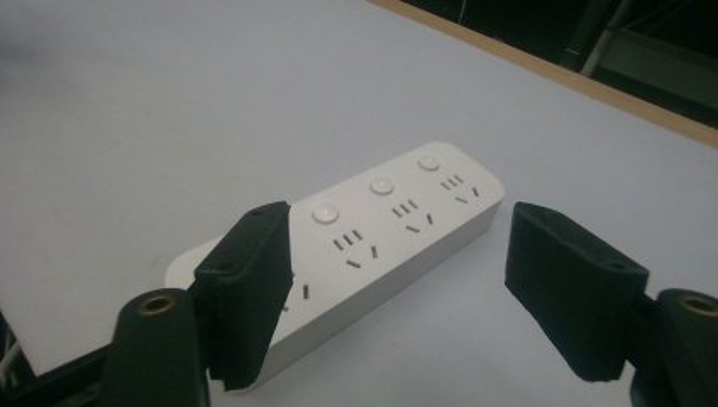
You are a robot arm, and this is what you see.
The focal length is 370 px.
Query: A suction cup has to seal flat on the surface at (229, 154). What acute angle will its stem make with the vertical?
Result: 0°
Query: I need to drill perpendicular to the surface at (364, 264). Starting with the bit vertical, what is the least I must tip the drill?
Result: 2°
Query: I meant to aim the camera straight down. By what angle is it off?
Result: 43°
